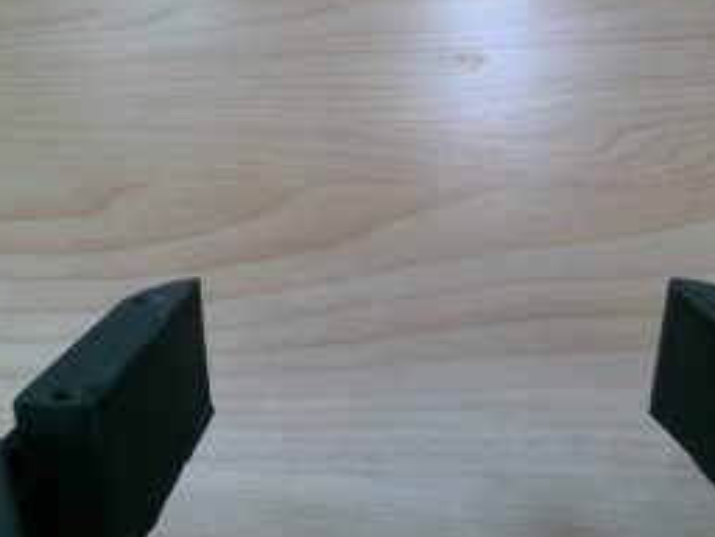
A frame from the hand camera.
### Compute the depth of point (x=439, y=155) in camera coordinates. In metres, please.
About 0.188 metres.

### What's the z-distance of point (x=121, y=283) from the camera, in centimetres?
About 17.1 centimetres.

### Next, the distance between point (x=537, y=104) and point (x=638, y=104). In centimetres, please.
About 3.2 centimetres.

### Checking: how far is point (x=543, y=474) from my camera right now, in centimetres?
About 13.0 centimetres.

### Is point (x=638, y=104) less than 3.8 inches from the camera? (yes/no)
No.

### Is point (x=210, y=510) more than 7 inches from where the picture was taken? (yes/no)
No.

